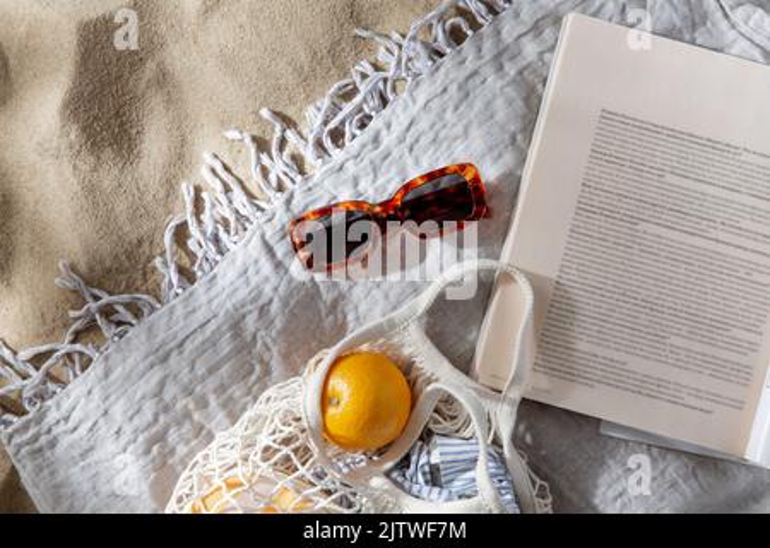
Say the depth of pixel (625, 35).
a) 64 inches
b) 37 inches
b
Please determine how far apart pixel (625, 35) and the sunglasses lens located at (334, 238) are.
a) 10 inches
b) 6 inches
a
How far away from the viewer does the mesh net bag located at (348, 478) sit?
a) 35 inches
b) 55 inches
a
